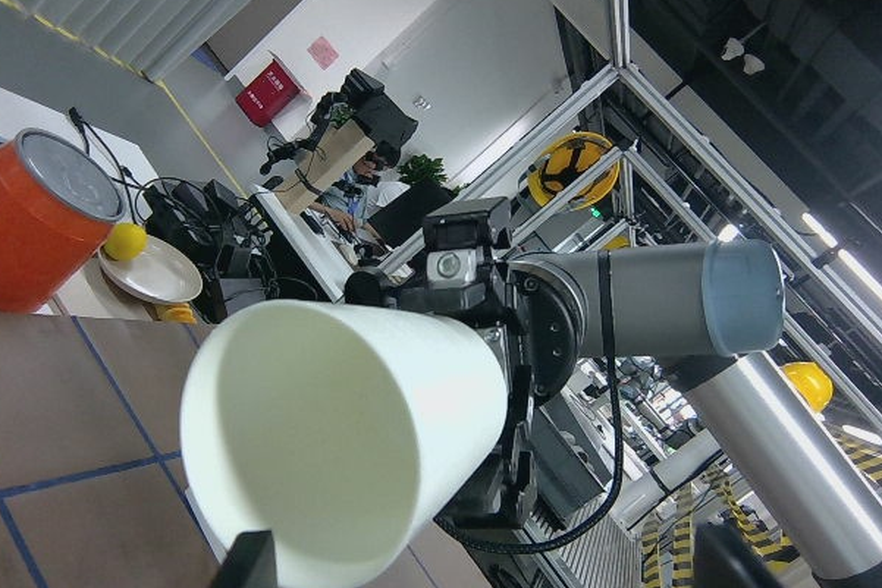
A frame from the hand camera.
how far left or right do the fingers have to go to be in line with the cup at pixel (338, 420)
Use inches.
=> 1.5 in left
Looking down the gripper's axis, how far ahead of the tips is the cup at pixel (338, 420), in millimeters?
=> ~26 mm
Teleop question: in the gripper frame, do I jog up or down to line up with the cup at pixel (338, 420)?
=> up
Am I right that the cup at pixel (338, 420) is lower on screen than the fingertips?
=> no
